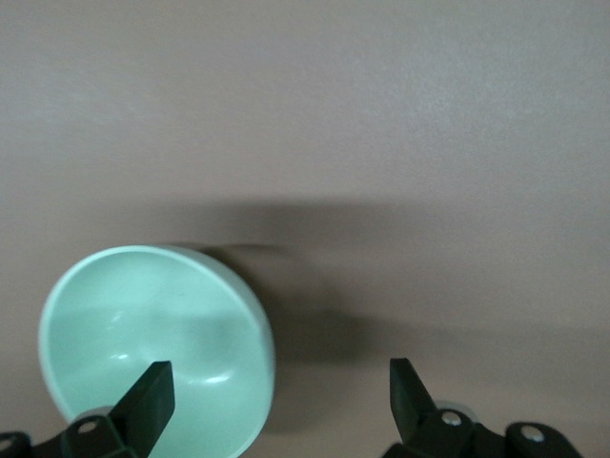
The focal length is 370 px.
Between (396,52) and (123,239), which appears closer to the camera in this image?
(396,52)

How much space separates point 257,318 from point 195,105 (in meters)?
0.131

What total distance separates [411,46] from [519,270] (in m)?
0.137

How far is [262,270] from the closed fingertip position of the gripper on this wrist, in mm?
79

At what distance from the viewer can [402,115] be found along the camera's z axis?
20.2 cm

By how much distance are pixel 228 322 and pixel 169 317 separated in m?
0.042

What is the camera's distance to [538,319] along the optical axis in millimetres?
210

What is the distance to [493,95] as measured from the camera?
0.193 m

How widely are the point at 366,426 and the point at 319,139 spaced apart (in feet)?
0.607

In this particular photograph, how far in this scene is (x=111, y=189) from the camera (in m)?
0.240

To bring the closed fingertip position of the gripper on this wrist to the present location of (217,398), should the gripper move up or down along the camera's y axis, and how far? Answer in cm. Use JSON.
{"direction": "down", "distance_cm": 4.9}

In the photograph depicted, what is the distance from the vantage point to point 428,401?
0.379 ft

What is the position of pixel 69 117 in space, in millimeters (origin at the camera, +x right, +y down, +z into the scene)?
(-154, -73, 236)

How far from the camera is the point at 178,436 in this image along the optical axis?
0.743 feet

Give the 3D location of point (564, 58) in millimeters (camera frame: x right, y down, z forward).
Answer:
(130, -87, 185)

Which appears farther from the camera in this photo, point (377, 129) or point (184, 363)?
point (184, 363)

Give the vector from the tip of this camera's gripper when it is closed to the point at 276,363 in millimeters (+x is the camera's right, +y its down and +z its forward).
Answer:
(-9, 28, 80)

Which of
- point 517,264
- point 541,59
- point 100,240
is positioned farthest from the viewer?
point 100,240

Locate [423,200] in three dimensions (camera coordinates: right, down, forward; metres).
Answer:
(0.066, -0.017, 0.209)

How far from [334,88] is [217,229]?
0.110m

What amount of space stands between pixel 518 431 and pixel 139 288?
220 mm

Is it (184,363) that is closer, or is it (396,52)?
(396,52)

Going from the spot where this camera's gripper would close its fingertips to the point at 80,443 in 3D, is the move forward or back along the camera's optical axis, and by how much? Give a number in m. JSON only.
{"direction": "back", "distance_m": 0.067}

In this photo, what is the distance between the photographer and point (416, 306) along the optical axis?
0.723 ft

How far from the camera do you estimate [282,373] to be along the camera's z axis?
24.4 centimetres

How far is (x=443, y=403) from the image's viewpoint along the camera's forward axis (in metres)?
0.218

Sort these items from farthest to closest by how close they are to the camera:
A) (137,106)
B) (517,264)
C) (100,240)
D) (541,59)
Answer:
1. (100,240)
2. (137,106)
3. (517,264)
4. (541,59)
